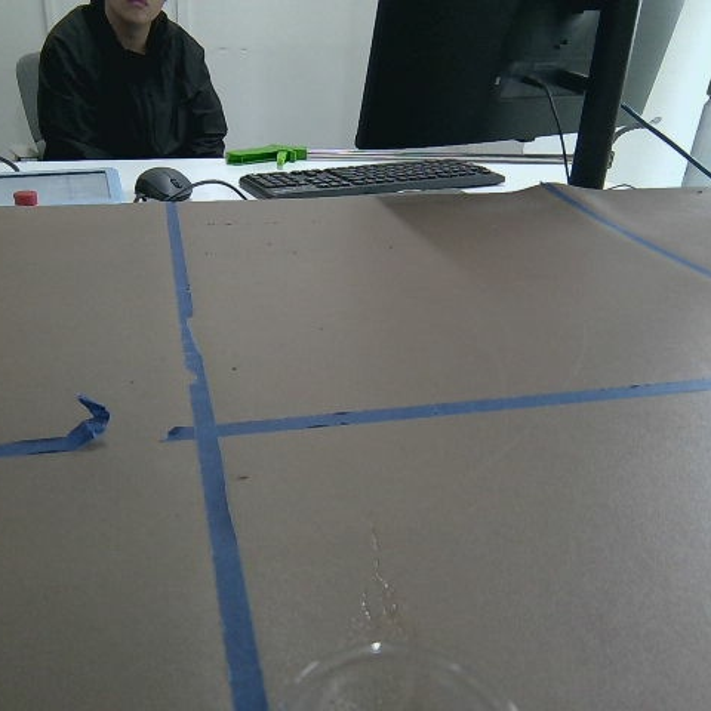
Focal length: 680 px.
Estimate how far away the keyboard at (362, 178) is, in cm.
119.3
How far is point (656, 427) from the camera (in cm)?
33.4
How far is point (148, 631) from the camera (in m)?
0.219
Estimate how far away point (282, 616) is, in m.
0.225
